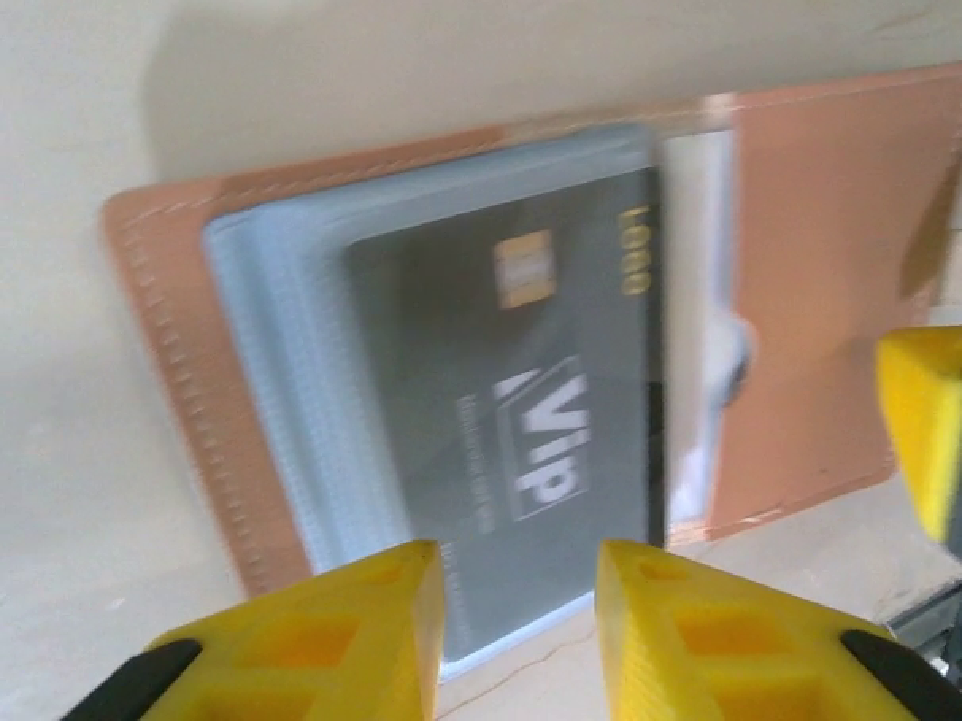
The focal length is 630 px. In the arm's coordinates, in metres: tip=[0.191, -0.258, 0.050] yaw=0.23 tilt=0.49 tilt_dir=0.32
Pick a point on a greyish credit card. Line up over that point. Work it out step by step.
Greyish credit card: pixel (502, 312)
Spot straight below the gripper: (464, 497)
Offset right in the image ≈ 0.007 m
Offset up in the image ≈ 0.034 m
Image right, in the arm's axes = (cos(yaw), sin(yaw)) = (cos(0.23), sin(0.23)) = (0.974, 0.228)
Image up, in the arm's axes = (-sin(yaw), cos(yaw)) = (-0.228, 0.974)
Move = offset right * image right + offset up * image up = 0.007 * (0.974, 0.228) + 0.034 * (-0.228, 0.974) = (-0.001, 0.035) m
Goal = tip + move = (0.191, -0.258) + (-0.001, 0.035) = (0.190, -0.223) m
Length of the move = sqrt((-0.001)^2 + 0.035^2) = 0.035 m
Lined up already (within 0.02 m)? 0.035 >= 0.02, so no
